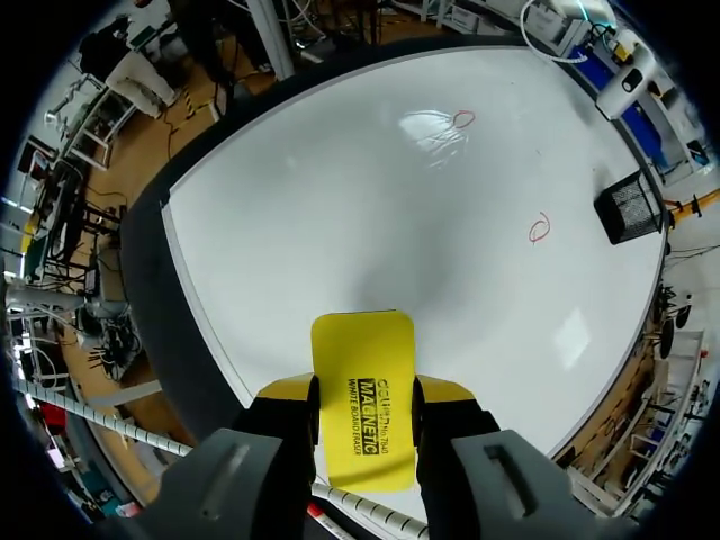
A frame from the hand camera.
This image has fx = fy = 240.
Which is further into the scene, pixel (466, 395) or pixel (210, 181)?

pixel (210, 181)

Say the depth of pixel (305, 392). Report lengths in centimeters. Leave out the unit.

8.4

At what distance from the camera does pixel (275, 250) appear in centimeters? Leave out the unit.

21.1

